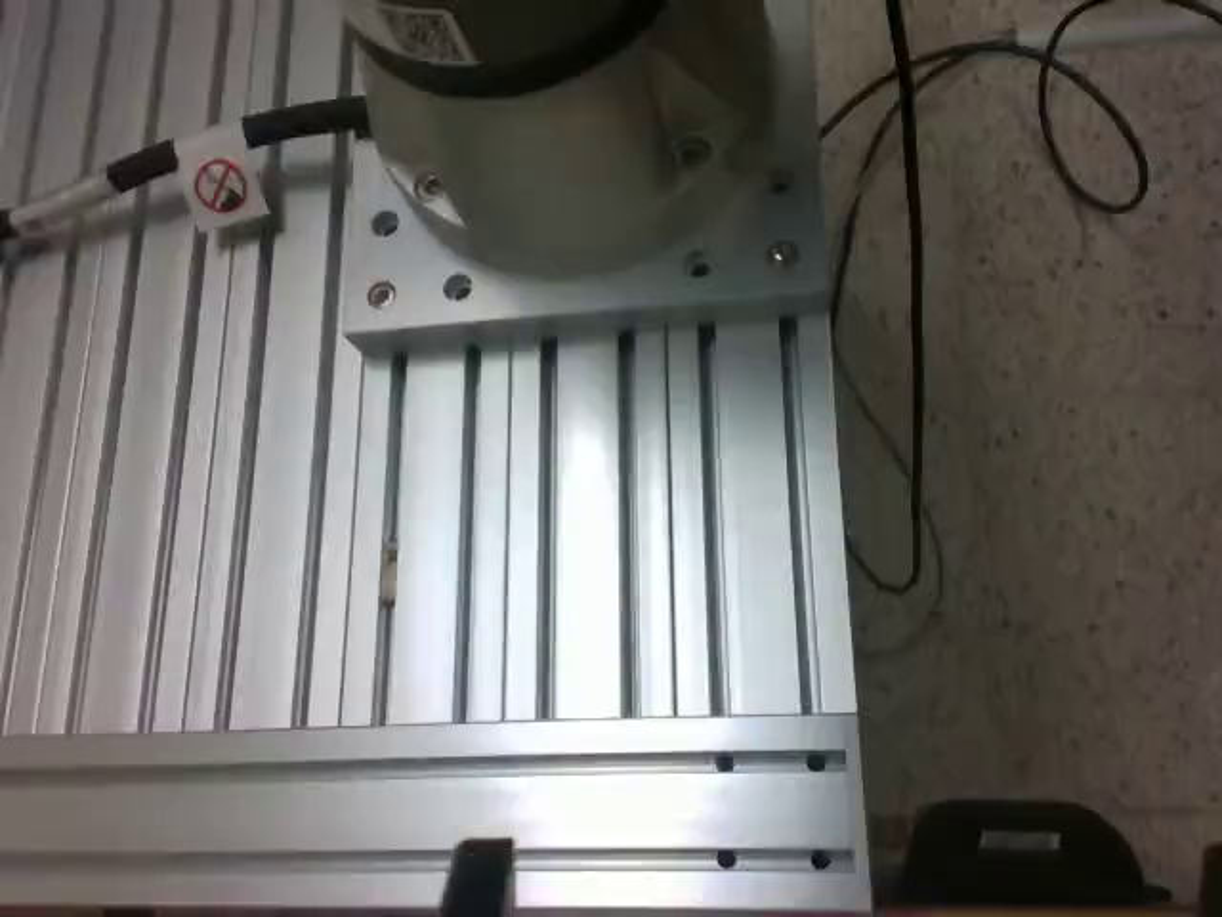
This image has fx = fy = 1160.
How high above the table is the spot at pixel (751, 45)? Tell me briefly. Its height is 4.9 centimeters.
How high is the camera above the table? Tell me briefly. The camera is at 39.6 centimeters.
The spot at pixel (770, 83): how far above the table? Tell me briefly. Its height is 2.3 centimeters.
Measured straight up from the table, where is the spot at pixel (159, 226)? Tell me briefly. Its height is 0.0 centimeters.
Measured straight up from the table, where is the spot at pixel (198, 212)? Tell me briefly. It's 2.1 centimeters up.
